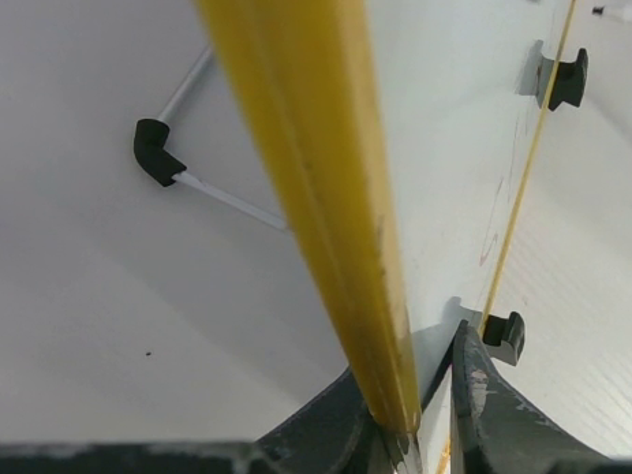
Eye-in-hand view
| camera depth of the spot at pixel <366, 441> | 0.078 m |
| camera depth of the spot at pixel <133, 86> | 0.231 m |
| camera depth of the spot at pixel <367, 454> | 0.075 m |
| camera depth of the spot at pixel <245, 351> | 0.218 m |
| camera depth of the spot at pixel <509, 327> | 0.239 m |
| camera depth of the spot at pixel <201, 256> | 0.223 m |
